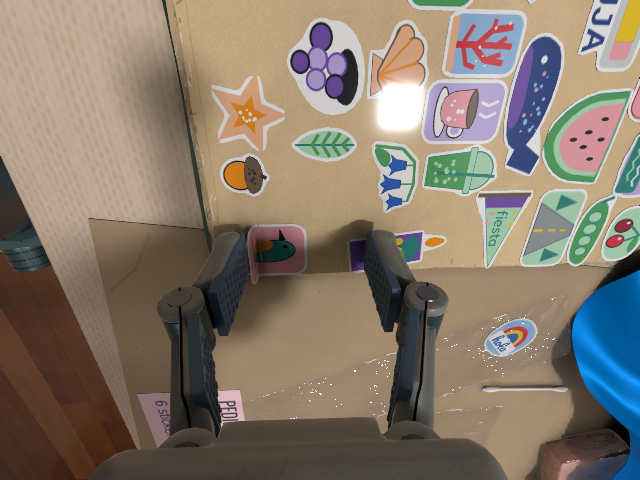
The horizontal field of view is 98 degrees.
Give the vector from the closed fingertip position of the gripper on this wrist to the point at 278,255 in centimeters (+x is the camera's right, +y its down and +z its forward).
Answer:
(-1.7, -0.3, 2.3)

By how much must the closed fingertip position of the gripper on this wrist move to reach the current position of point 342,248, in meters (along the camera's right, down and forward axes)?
(0.019, -0.007, 0.024)

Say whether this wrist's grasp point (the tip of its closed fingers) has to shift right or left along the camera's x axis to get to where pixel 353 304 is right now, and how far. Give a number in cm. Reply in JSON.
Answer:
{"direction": "right", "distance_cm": 2.9}

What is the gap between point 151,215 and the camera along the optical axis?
0.504 ft

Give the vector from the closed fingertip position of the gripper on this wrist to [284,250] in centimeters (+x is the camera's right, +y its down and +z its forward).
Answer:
(-1.4, -0.6, 2.2)

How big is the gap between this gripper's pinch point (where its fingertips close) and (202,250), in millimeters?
68

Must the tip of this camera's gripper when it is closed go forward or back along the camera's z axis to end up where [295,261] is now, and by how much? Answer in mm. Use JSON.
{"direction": "forward", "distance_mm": 26}

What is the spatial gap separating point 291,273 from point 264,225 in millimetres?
33

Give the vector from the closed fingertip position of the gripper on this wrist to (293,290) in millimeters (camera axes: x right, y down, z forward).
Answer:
(-10, 21, 43)

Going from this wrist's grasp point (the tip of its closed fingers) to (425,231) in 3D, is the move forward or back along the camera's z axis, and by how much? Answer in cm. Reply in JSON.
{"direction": "forward", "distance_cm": 2.3}

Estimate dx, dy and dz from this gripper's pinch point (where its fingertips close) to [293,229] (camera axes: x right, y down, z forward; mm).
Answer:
(-8, -17, 17)

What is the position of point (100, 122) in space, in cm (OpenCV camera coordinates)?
(-10.4, -5.6, 13.3)

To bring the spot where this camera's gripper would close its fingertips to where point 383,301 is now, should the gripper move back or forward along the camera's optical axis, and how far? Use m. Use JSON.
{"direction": "back", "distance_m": 0.021}

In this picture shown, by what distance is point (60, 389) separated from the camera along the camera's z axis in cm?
124.3

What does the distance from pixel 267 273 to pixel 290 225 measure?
3.3 cm

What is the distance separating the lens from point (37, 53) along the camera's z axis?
12.0 centimetres

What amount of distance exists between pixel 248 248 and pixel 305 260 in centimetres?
3.5

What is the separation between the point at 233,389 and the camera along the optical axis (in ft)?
0.70

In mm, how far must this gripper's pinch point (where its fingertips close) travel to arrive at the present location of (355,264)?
40

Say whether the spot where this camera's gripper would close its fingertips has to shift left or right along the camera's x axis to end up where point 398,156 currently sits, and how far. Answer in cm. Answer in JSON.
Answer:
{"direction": "right", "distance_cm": 4.6}
